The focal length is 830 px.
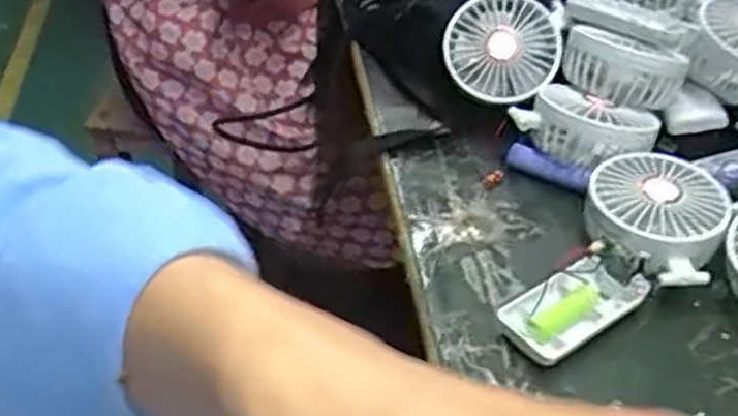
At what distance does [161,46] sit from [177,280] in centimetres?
68.2

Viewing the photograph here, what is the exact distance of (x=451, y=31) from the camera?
24.93 inches

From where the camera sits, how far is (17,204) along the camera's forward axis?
29.0 cm

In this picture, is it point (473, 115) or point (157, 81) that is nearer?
point (473, 115)

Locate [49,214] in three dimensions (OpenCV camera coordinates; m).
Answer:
(-0.108, 0.002, 0.282)

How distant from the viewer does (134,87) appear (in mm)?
933

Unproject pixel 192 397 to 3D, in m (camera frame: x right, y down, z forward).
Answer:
(-0.046, 0.049, 0.217)

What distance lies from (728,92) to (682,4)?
0.090 m

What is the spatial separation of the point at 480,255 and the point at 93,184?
0.971 feet

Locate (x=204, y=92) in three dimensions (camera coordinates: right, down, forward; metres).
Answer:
(-0.176, -0.123, 0.887)

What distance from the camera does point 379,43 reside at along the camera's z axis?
727 mm

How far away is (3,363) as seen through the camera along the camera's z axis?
0.900 feet

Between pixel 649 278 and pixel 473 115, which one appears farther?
pixel 473 115

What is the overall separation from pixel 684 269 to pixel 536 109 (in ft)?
0.506

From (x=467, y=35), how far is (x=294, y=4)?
0.319m

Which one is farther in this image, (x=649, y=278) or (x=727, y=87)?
(x=727, y=87)

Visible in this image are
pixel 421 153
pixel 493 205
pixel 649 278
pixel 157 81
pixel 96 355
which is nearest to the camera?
pixel 96 355

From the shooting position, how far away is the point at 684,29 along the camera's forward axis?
57.5cm

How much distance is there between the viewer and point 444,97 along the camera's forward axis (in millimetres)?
657

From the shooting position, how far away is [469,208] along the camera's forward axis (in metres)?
0.570

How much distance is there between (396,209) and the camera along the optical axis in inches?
23.01

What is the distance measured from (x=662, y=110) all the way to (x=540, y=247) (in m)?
0.149

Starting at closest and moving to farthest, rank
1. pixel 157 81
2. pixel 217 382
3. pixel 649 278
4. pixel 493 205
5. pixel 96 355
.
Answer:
1. pixel 217 382
2. pixel 96 355
3. pixel 649 278
4. pixel 493 205
5. pixel 157 81
